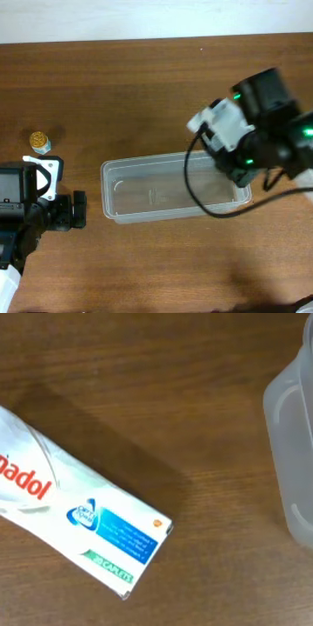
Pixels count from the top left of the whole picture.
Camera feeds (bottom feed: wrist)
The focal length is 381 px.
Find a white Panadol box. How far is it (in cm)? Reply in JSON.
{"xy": [55, 502], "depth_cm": 20.3}
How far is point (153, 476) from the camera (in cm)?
24.2
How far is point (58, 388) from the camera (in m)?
0.241
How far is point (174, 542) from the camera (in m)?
0.239
